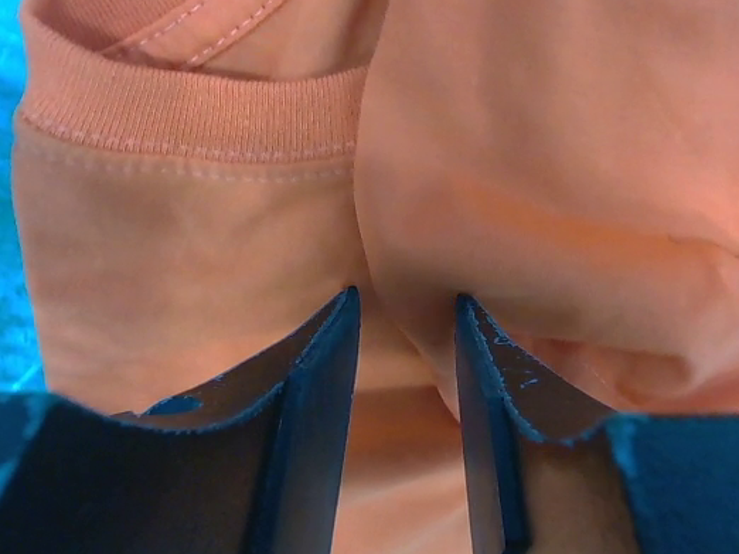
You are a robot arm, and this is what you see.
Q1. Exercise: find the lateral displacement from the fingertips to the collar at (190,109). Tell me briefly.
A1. Around 4.6 cm left.

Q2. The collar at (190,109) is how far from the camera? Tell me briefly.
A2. 11.9 cm or so.

